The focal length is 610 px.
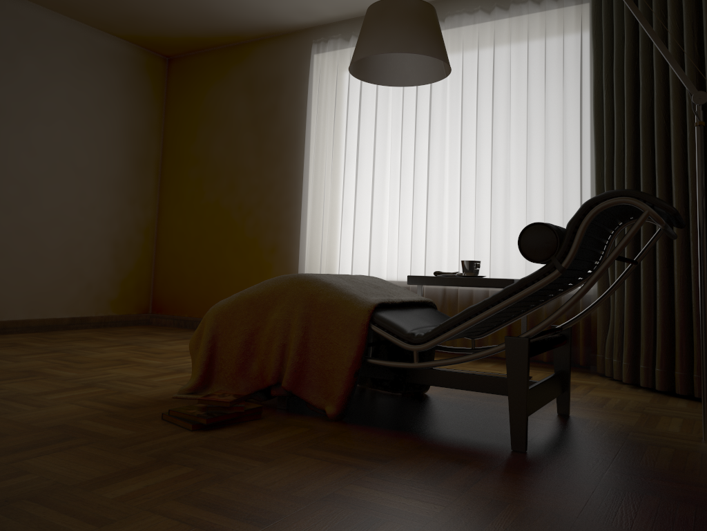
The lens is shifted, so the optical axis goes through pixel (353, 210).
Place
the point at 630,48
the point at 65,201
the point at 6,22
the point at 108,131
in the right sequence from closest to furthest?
the point at 630,48, the point at 6,22, the point at 65,201, the point at 108,131

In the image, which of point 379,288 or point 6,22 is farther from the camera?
point 6,22

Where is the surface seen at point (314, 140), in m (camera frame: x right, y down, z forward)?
(-0.30, -0.54, 4.67)

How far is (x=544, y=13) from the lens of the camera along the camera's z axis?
12.6ft

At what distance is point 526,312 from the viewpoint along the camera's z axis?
96.7 inches

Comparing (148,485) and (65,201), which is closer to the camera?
(148,485)

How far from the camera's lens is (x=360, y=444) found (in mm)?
1868

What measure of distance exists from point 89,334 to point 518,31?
3732 mm

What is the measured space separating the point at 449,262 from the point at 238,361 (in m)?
1.92

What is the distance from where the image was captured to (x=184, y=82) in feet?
18.3

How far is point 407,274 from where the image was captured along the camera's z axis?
415 cm

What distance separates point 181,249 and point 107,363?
2.20 metres

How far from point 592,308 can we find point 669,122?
1.24 metres

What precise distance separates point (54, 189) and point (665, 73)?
168 inches

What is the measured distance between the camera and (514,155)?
3.87 m

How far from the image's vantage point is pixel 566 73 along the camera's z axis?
3.72m

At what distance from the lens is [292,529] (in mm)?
1234

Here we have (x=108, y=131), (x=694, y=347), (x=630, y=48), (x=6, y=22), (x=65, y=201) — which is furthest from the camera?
(x=108, y=131)

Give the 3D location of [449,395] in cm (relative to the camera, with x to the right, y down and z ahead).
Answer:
(42, 81, 267)

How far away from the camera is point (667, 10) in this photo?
3.06 m

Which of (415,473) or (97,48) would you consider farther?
(97,48)

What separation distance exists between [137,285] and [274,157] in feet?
5.68

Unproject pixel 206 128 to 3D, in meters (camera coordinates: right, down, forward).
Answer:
(-1.29, -0.72, 5.38)
